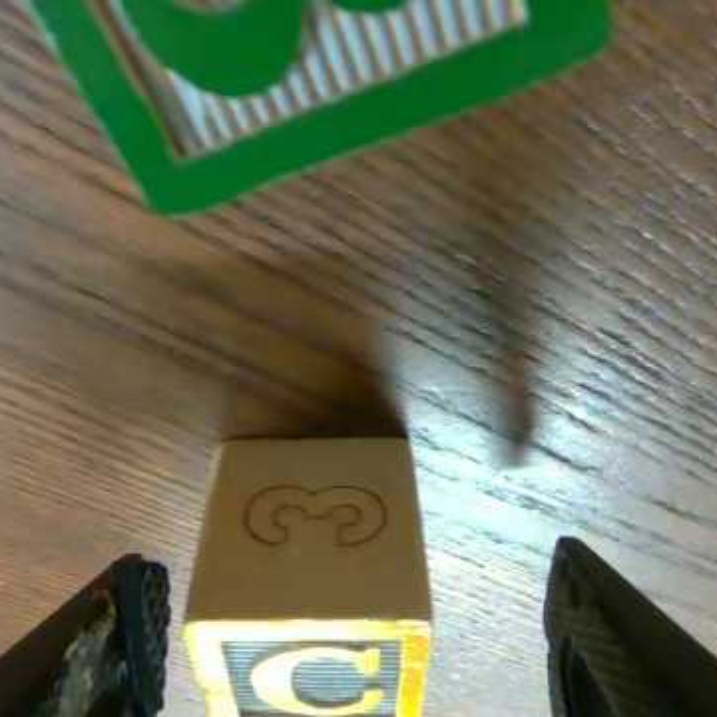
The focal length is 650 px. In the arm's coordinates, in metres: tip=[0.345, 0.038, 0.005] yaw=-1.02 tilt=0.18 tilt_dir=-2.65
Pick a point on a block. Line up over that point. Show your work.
Block: pixel (307, 604)
Where the gripper would land: (328, 589)
Error right in the picture ≈ -0.002 m
Error up in the picture ≈ 0.018 m (as if seen from straight overhead; perspective puts the point's pixel below the landing spot)
Picture right, in the arm's axes = (cos(yaw), sin(yaw)) = (cos(-1.02), sin(-1.02)) = (0.523, -0.852)
Picture up, in the arm's axes = (-sin(yaw), cos(yaw)) = (0.852, 0.523)
Move = error right × picture right + error up × picture up = -0.002 × (0.523, -0.852) + 0.018 × (0.852, 0.523) = (0.014, 0.011) m
Goal = tip + move = (0.345, 0.038) + (0.014, 0.011) = (0.359, 0.049) m
Distance to move = √(0.014² + 0.011²) = 0.018 m
Already lined up (within 0.02 m)? 0.018 < 0.02, so yes
